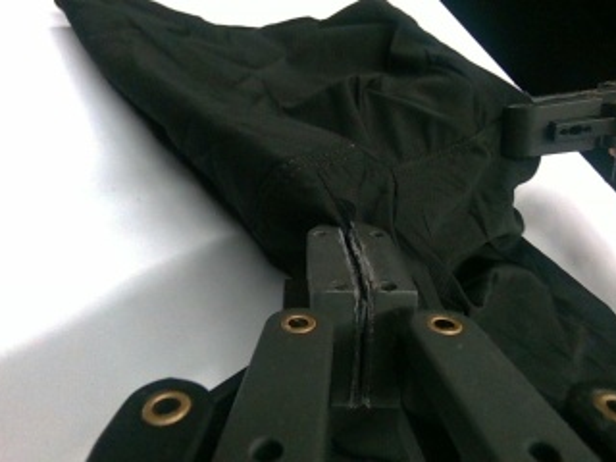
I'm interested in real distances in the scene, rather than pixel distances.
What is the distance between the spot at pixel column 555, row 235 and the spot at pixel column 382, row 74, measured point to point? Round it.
17 centimeters.
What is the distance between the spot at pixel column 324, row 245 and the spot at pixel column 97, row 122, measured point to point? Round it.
10 centimeters.
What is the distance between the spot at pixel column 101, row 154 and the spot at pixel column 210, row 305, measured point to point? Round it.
6 centimeters.
